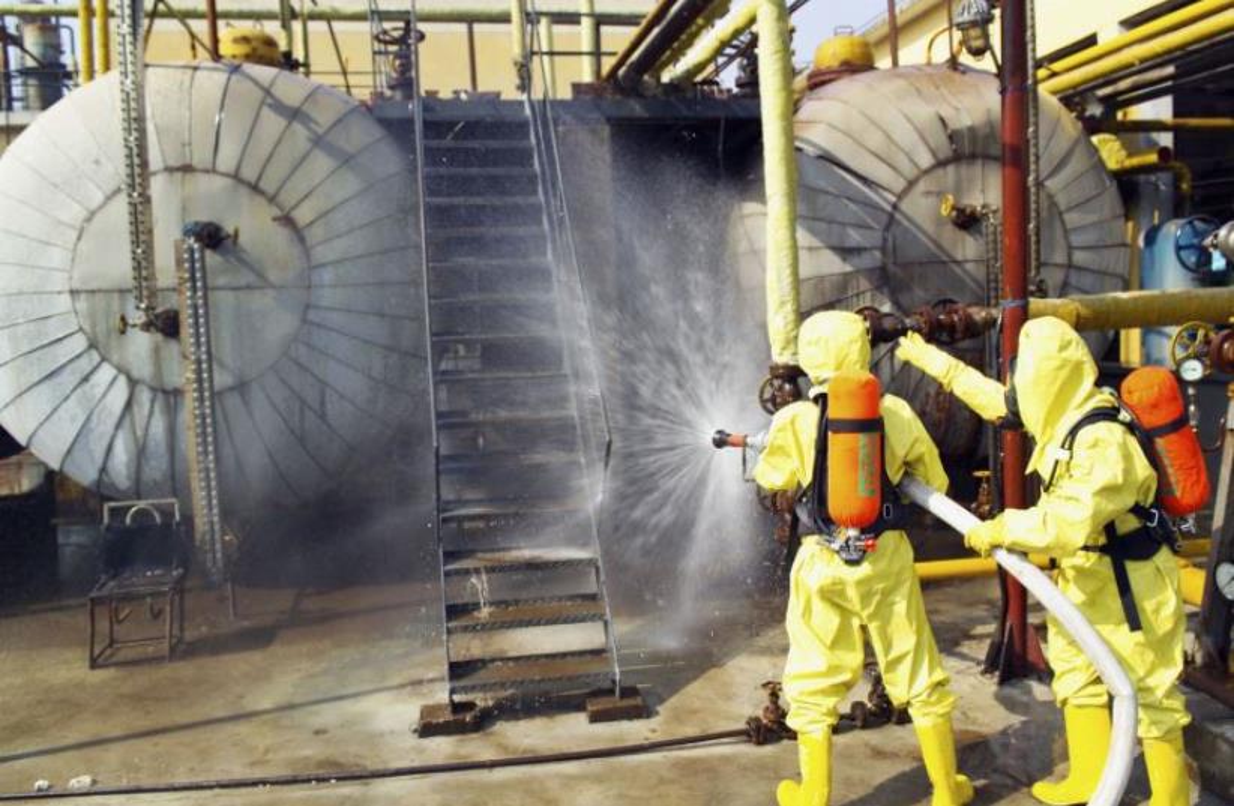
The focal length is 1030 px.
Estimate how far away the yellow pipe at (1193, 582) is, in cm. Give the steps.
Edges: (1191, 562), (1191, 605)
Real size ≈ 23.2 cm
Size in the image = 605 - 562 = 43 px
Distance = focal length * real size / size in the image = 1030 * 23.2 / 43 = 555.7 cm
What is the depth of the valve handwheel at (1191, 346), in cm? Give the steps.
Edges: (1169, 341), (1212, 341)
Real size ≈ 21.2 cm
Size in the image = 1212 - 1169 = 43 px
Distance = focal length * real size / size in the image = 1030 * 21.2 / 43 = 507.8 cm
